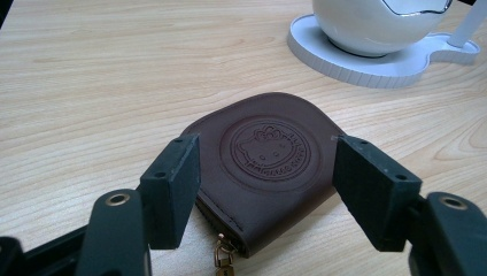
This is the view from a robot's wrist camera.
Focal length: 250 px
1. Measure the width of the embossed round cat logo from the image. Answer in centimetres. Just the number.
4.6
2. Identify whichever of the bowl and the embossed round cat logo lies farther from the camera.
bowl
